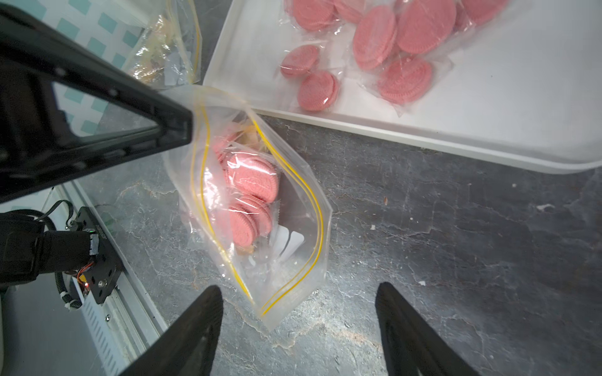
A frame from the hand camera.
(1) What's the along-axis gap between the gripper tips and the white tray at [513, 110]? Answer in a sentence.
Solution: Along the gripper's pointing direction, the white tray at [513, 110] lies ahead of the fingertips by 0.104 metres.
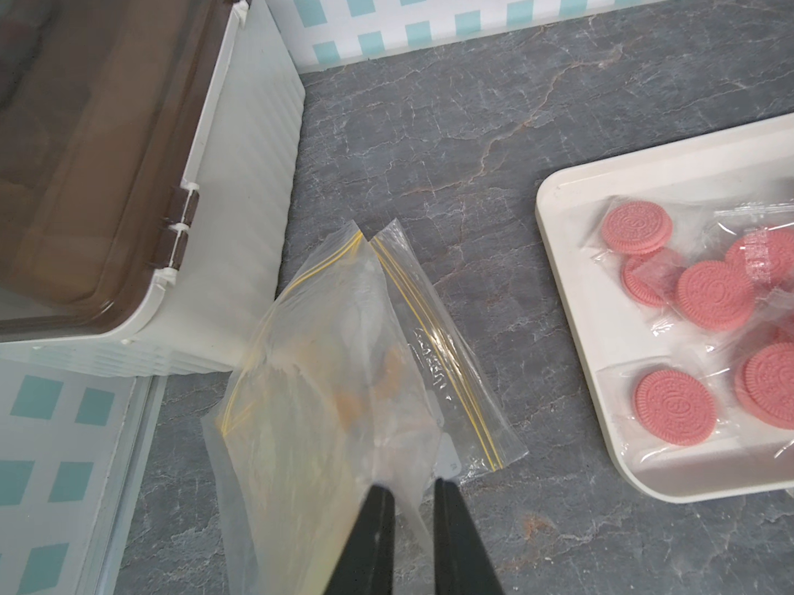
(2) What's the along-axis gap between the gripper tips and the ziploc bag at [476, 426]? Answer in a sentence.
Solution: Along the gripper's pointing direction, the ziploc bag at [476, 426] lies ahead of the fingertips by 0.131 metres.
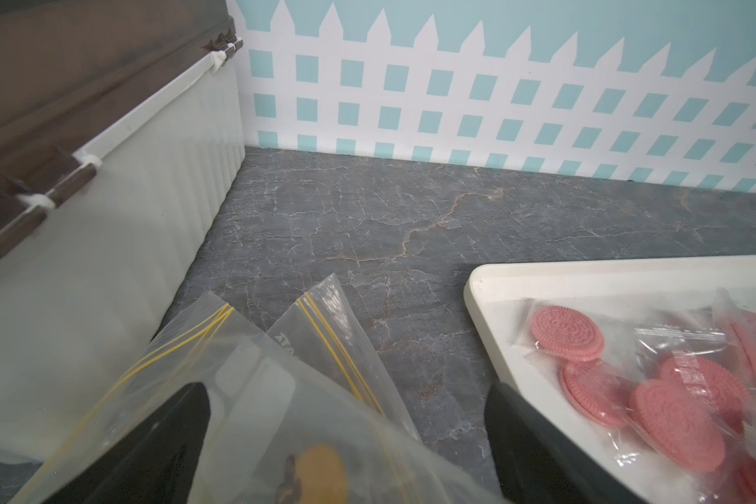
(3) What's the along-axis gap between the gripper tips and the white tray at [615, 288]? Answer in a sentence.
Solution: Along the gripper's pointing direction, the white tray at [615, 288] lies ahead of the fingertips by 0.155 metres.
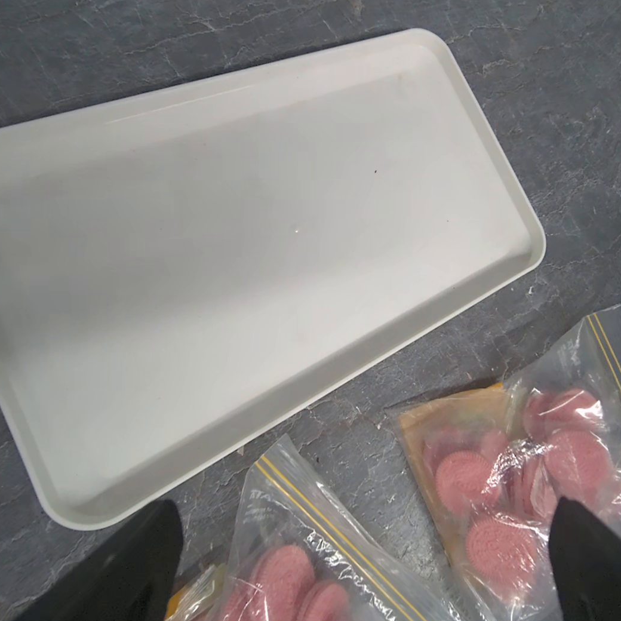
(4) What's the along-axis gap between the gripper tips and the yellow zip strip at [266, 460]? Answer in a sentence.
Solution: Along the gripper's pointing direction, the yellow zip strip at [266, 460] lies ahead of the fingertips by 0.107 metres.
